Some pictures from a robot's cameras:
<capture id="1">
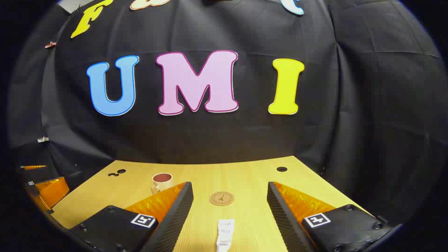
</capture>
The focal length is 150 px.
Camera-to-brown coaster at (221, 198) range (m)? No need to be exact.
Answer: 0.49 metres
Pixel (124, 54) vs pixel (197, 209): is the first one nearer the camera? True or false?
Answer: False
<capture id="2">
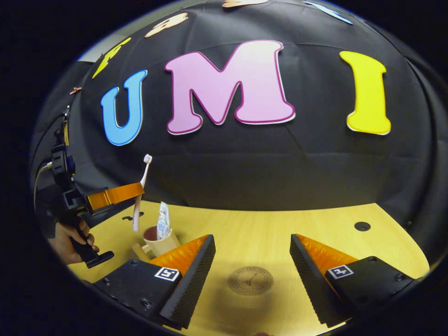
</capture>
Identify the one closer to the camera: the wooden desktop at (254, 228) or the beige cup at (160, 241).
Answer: The beige cup
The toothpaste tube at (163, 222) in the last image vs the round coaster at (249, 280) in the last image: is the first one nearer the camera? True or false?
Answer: False
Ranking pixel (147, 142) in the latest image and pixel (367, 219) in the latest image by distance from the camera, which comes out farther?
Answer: Pixel (147, 142) in the latest image
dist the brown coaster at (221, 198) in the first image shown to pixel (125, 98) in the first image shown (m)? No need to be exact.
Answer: 0.64 metres
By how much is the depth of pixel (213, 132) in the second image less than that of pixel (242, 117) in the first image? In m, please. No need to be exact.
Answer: 0.30 metres
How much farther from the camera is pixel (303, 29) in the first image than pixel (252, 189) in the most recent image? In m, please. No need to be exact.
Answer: 0.11 metres
